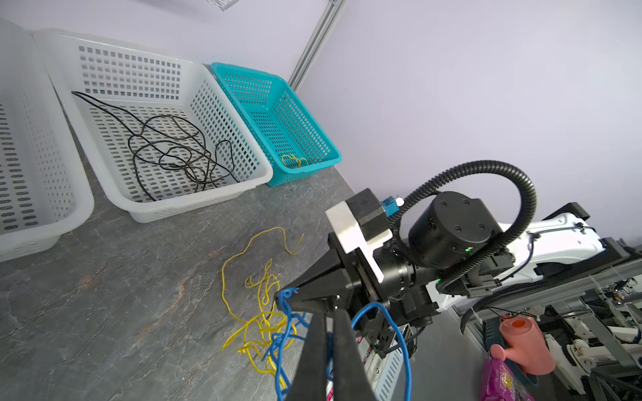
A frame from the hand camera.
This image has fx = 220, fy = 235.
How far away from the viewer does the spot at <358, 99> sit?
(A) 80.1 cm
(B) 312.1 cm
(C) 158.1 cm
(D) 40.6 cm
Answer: (A) 80.1 cm
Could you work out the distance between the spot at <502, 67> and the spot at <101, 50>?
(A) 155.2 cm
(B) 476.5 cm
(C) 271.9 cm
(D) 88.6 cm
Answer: (D) 88.6 cm
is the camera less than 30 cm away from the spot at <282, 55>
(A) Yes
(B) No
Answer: (B) No
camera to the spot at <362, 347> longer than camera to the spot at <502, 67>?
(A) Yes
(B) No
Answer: (B) No
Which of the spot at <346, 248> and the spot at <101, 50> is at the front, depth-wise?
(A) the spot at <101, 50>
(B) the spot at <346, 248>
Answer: (B) the spot at <346, 248>
